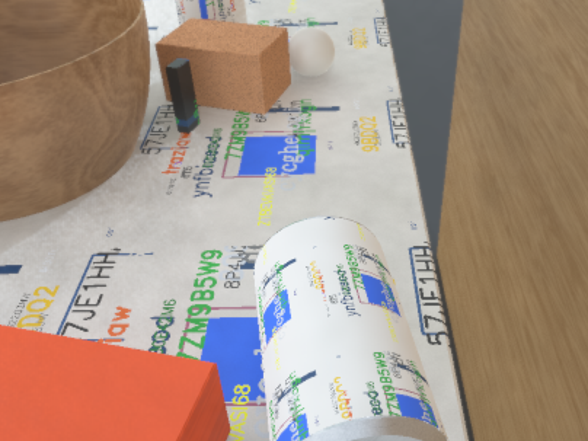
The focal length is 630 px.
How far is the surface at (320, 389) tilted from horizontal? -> 23°
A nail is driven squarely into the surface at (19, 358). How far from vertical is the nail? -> 0°
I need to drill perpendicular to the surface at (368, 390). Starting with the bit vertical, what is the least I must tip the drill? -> 7°
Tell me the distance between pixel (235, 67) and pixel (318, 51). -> 8 centimeters
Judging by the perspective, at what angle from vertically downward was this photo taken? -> 53°
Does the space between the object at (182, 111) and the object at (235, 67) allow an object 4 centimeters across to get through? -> no
